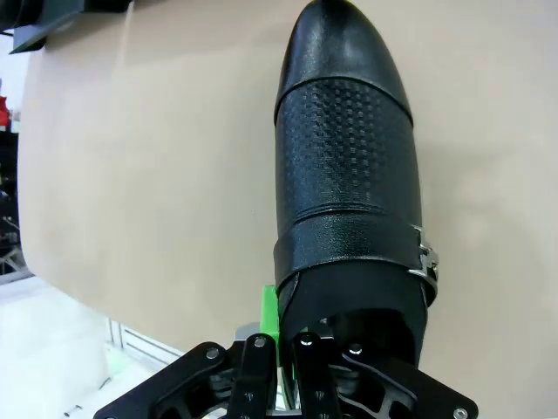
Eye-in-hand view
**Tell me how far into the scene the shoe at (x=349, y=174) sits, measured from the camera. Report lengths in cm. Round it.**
About 13 cm.

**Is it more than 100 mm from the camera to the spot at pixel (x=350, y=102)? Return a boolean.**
True

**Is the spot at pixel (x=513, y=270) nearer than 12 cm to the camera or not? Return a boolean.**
False

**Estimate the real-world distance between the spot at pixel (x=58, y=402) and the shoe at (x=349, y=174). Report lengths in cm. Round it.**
About 176 cm.

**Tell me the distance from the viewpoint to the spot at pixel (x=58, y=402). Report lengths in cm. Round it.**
About 109 cm.

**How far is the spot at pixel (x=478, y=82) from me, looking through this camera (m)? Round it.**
About 0.17 m.

